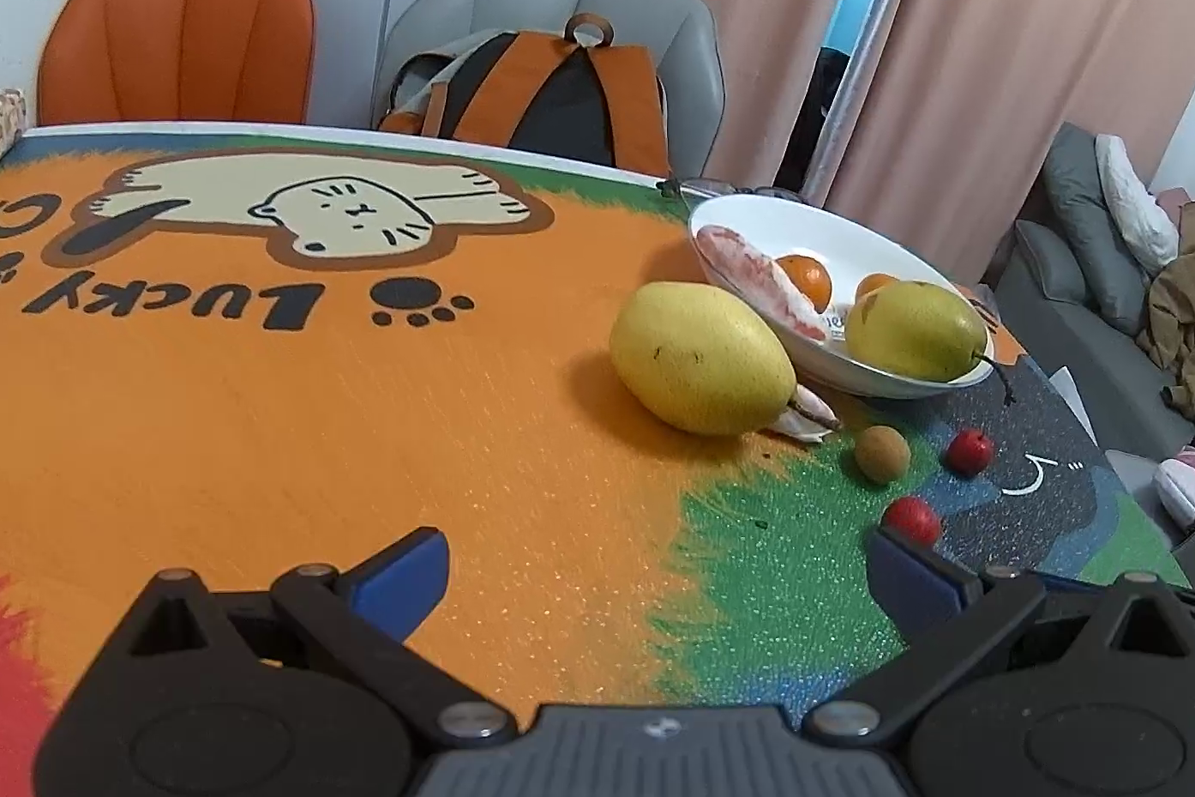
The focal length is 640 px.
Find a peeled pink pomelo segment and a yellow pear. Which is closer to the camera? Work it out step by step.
Peeled pink pomelo segment: at (744, 267), depth ≈ 31.4 cm
Yellow pear: at (692, 353), depth ≈ 24.7 cm
Compare the depths: 24.7 < 31.4
Answer: yellow pear
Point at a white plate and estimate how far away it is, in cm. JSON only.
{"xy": [783, 228], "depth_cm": 43.7}
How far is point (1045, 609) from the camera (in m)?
0.081
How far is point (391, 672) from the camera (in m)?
0.066
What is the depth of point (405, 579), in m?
0.110
